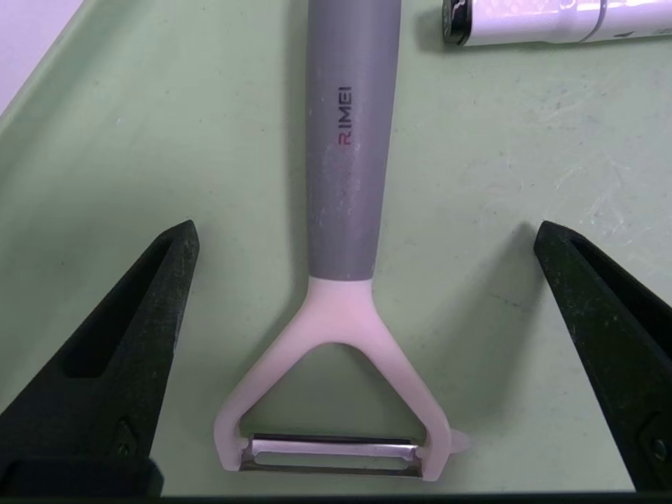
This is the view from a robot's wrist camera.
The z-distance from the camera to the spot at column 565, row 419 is 130 mm.
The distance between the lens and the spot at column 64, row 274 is 137 mm.
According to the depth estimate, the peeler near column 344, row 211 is 114 mm from the camera.
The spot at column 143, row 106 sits 134 mm from the camera.
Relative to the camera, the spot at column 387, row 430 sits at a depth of 132 mm.
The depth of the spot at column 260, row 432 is 134 mm.
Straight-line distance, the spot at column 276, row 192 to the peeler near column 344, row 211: 28 mm.
